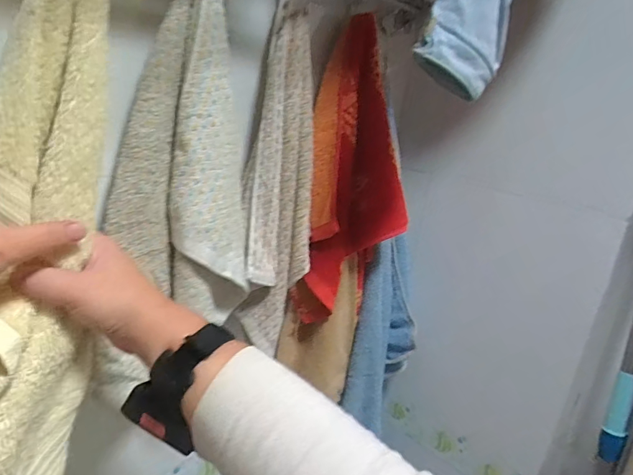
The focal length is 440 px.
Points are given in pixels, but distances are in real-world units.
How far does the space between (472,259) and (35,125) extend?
0.672 metres

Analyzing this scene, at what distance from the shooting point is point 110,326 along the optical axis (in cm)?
33.2

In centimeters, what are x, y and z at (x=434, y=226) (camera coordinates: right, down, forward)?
(21.6, -2.0, 80.5)

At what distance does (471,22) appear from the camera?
1.263ft

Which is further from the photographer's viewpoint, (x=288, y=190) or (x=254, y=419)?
(x=288, y=190)

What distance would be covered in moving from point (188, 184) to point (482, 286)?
0.566 metres

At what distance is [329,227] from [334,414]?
0.317m

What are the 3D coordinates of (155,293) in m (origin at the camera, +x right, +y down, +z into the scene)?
(-0.129, 0.045, 0.352)

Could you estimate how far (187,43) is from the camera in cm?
42.1

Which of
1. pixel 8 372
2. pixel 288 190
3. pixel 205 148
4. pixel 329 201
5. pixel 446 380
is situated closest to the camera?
pixel 8 372

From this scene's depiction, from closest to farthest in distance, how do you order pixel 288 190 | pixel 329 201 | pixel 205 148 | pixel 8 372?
pixel 8 372, pixel 205 148, pixel 288 190, pixel 329 201

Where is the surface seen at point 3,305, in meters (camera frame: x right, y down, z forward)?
(-0.223, 0.049, 0.313)

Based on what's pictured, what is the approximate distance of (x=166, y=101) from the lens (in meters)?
0.427

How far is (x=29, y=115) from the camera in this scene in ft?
1.025

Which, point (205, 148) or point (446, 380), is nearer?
point (205, 148)

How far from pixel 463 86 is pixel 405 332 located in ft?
1.475

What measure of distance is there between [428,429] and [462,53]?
0.709 meters

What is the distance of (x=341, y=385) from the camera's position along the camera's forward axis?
29.68 inches

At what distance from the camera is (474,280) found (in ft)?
2.594

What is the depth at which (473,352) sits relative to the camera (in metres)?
0.821

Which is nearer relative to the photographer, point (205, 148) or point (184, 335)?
point (184, 335)

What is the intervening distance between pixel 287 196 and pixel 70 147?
263mm

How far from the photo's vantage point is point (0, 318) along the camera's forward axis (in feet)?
1.001
